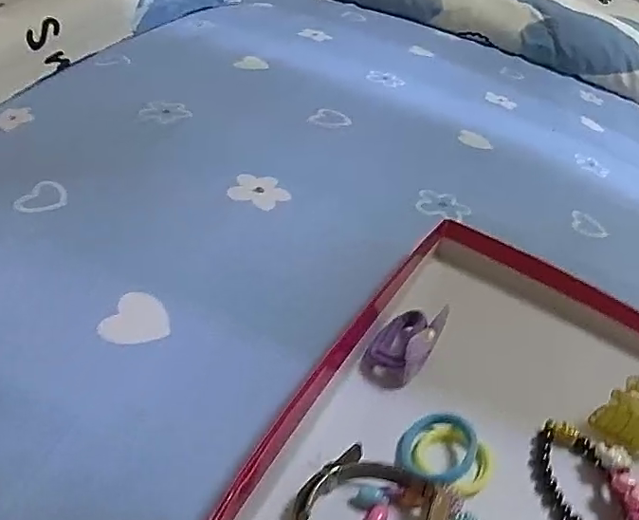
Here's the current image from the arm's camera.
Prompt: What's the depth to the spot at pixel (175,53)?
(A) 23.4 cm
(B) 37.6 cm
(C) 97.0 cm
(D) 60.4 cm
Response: (D)

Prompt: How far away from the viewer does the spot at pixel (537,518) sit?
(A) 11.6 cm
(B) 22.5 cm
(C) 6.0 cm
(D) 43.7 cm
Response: (B)

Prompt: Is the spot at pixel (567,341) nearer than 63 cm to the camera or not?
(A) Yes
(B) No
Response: (A)

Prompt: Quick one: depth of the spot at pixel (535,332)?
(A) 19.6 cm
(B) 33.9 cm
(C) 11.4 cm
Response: (B)

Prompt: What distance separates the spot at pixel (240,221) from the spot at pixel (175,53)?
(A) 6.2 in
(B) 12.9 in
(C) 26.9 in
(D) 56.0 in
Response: (B)

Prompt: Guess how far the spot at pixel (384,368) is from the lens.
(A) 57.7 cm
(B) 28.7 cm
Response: (B)

